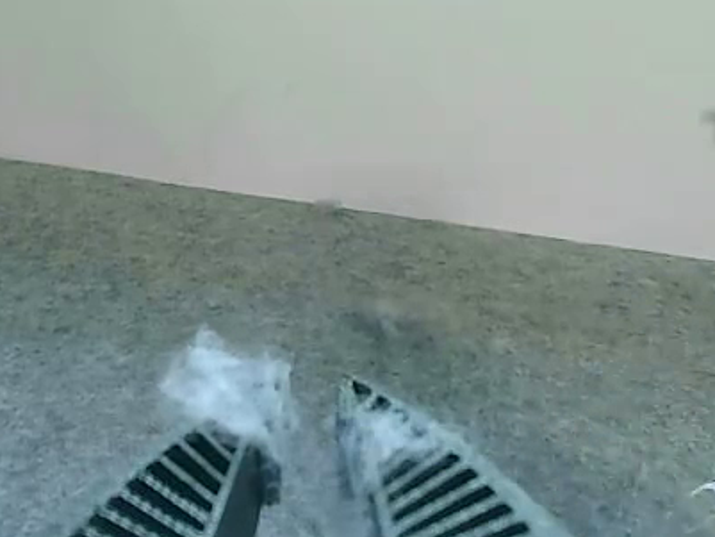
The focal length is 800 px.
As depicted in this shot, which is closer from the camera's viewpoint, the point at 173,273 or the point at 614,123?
the point at 173,273

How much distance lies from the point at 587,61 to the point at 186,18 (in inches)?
8.17

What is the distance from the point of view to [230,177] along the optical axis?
463 mm

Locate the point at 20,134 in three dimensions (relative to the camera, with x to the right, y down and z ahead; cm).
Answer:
(-19.2, -7.6, 45.0)

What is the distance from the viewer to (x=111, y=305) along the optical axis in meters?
0.356

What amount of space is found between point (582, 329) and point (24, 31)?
0.326 meters

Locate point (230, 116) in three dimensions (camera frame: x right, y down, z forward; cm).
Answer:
(-7.0, -8.4, 44.3)

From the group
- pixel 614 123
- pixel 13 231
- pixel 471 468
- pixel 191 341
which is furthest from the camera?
pixel 614 123

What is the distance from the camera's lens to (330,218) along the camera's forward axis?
1.526 feet

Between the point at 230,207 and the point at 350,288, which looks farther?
the point at 230,207

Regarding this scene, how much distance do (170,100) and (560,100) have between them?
21.0cm

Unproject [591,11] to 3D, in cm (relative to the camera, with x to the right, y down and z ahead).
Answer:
(11.6, -12.7, 41.2)

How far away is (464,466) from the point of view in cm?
11.3

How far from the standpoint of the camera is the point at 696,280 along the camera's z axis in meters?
0.469

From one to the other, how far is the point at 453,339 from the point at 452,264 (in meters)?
0.071

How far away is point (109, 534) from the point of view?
0.312 ft

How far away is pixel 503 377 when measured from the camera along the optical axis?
36.4 centimetres

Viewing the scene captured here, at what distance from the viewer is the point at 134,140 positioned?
0.451 m

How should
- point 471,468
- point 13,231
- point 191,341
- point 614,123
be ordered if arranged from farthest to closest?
point 614,123 → point 13,231 → point 191,341 → point 471,468

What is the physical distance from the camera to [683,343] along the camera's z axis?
1.347 ft

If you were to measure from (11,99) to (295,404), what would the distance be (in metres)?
0.252

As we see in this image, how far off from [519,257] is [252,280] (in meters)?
0.158

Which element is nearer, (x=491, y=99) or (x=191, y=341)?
(x=191, y=341)
